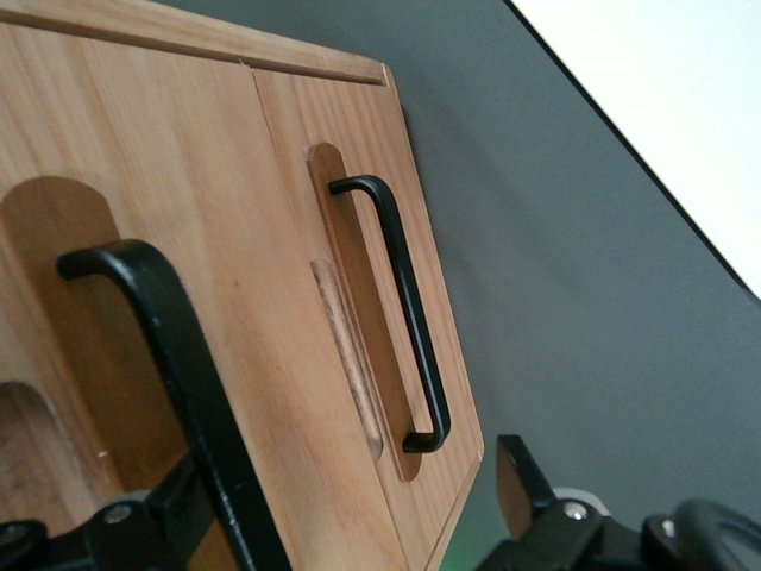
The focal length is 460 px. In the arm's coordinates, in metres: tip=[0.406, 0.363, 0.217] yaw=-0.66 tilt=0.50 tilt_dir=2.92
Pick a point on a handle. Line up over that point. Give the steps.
Handle: at (144, 274)
Spot straight below the gripper: (510, 262)
Error right in the picture: about -0.034 m
Error up in the picture: about 0.068 m (as if seen from straight overhead; perspective puts the point's pixel below the landing spot)
Picture right, in the arm's axes = (cos(yaw), sin(yaw)) = (cos(-0.66), sin(-0.66)) = (0.790, -0.613)
Picture up, in the arm's axes = (-sin(yaw), cos(yaw)) = (0.613, 0.790)
Move = error right * picture right + error up * picture up = -0.034 * (0.790, -0.613) + 0.068 * (0.613, 0.790) = (0.015, 0.075) m
Target = tip + move = (0.406, 0.363) + (0.015, 0.075) = (0.421, 0.438) m
Length of the move = sqrt(0.015^2 + 0.075^2) = 0.076 m
Already lined up (within 0.02 m)? 0.076 >= 0.02, so no
